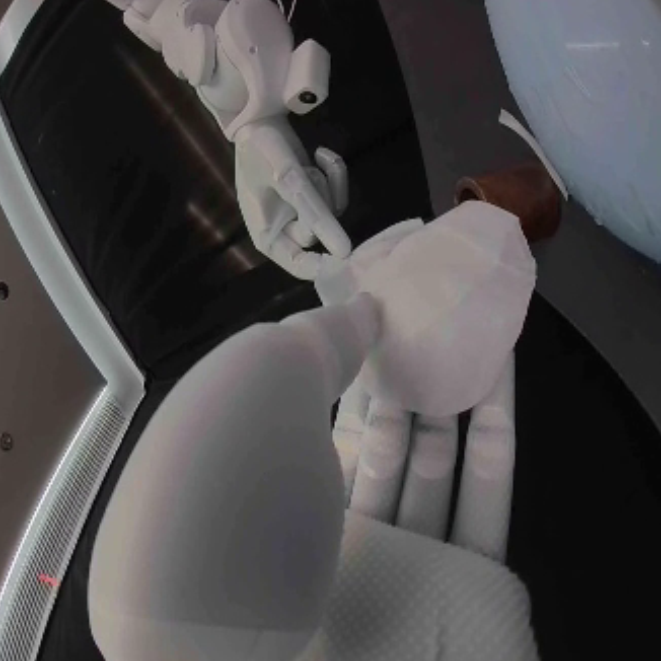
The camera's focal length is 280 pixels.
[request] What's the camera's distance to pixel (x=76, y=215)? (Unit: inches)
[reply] About 37.5 inches.
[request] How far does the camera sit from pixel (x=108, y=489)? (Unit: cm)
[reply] About 79.0 centimeters.
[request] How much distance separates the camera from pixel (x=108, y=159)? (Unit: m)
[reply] About 0.885 meters.
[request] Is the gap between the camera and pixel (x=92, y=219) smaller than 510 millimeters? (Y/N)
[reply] N.
